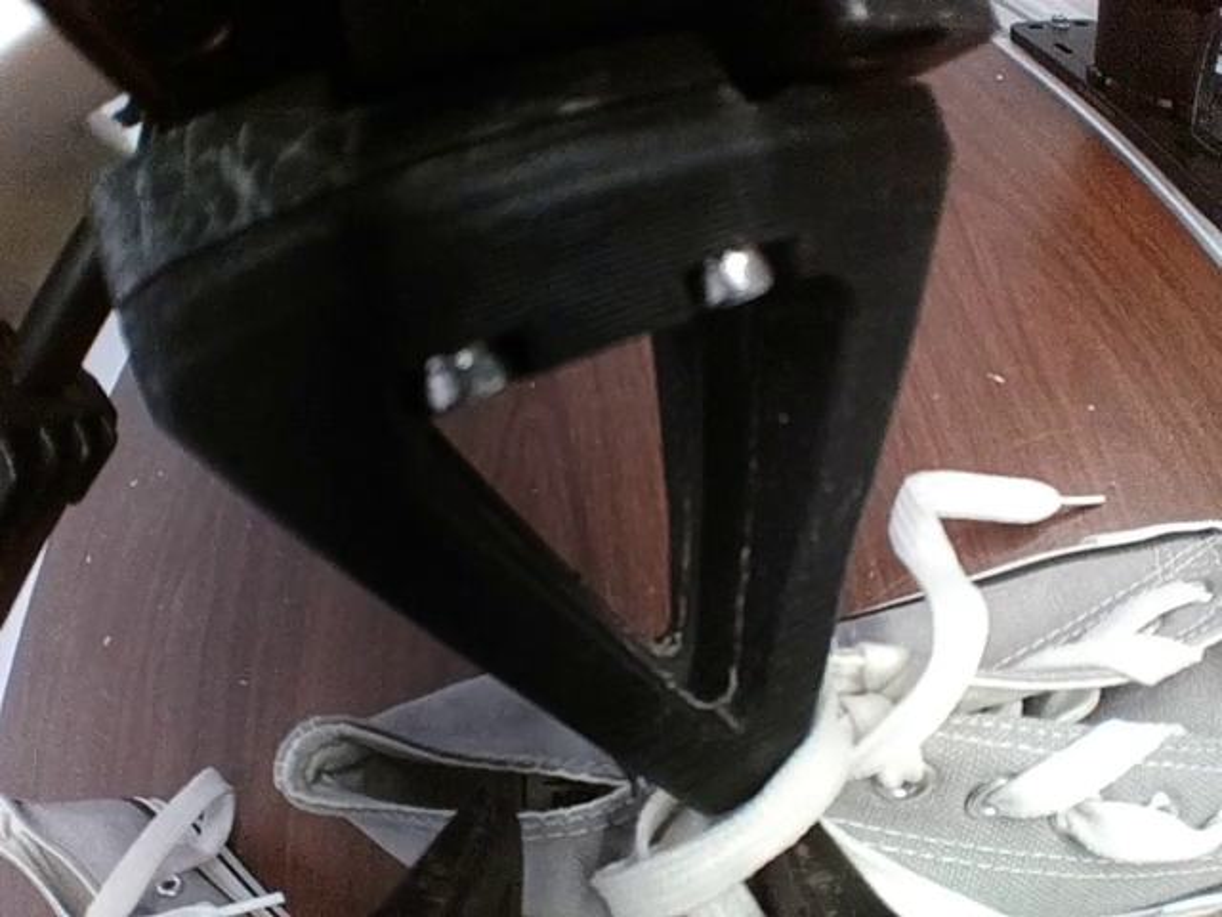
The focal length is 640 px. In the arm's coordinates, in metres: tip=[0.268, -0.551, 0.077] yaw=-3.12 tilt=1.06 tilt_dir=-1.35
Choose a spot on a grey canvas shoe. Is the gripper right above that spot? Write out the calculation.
Grey canvas shoe: at (176, 870)
Going straight down, the gripper lands at: (718, 829)
Offset right in the picture ≈ -0.150 m
Offset up in the picture ≈ -0.031 m
Picture right, in the arm's axes = (cos(yaw), sin(yaw)) = (cos(-3.12), sin(-3.12)) = (-1.000, -0.022)
Picture up, in the arm's axes = (-sin(yaw), cos(yaw)) = (0.022, -1.000)
Move = offset right × picture right + offset up × picture up = -0.150 × (-1.000, -0.022) + (-0.031) × (0.022, -1.000) = (0.149, 0.034) m
Goal = tip + move = (0.268, -0.551) + (0.149, 0.034) = (0.417, -0.517) m
Distance to move = √(0.149² + 0.034²) = 0.153 m
Lined up (within 0.02 m)? 0.153 ≥ 0.02, so no
